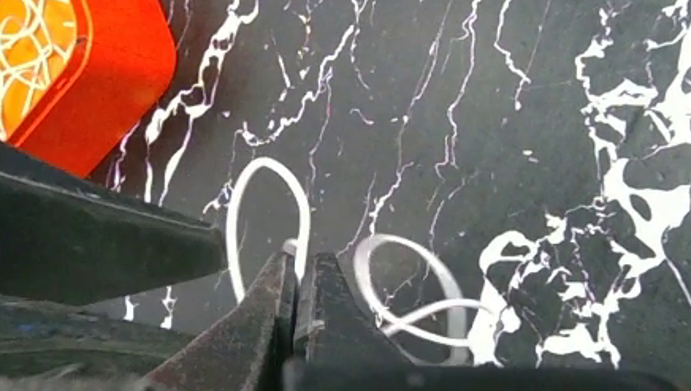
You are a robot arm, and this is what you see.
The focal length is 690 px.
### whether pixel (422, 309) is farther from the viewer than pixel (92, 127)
no

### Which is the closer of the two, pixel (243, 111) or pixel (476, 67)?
pixel (476, 67)

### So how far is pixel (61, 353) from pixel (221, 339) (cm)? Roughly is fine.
7 cm

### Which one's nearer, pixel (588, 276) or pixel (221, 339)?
pixel (221, 339)

